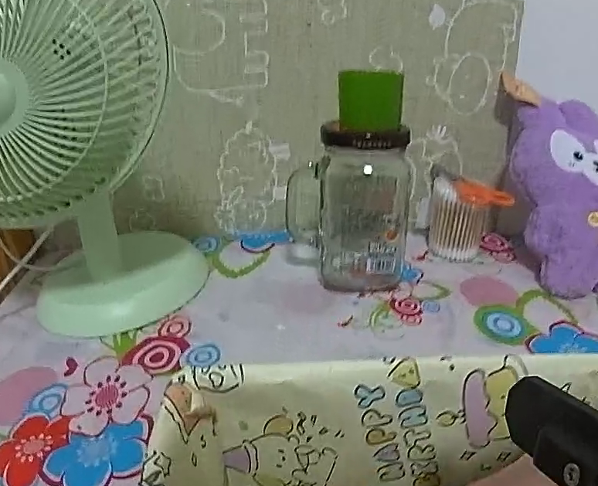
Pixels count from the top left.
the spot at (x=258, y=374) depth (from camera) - 17 cm
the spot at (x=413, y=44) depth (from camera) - 46 cm
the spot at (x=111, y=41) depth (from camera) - 26 cm
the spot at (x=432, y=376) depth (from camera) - 17 cm
